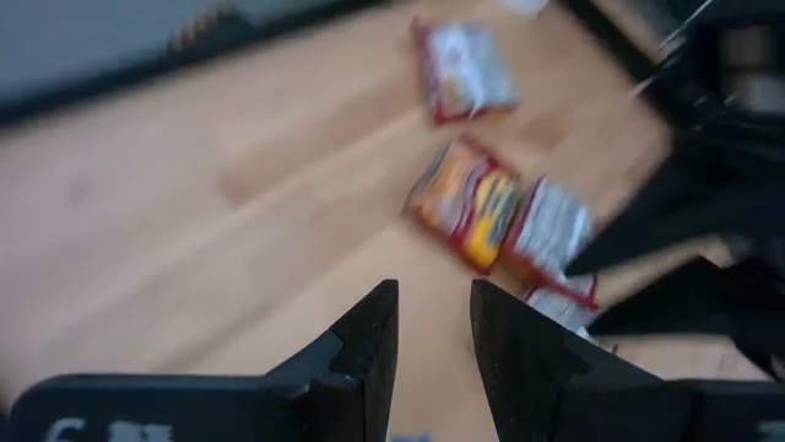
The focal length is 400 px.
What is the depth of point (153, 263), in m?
0.308
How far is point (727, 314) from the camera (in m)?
0.167
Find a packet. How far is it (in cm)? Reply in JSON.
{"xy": [464, 197], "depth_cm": 40.2}
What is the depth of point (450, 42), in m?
0.489
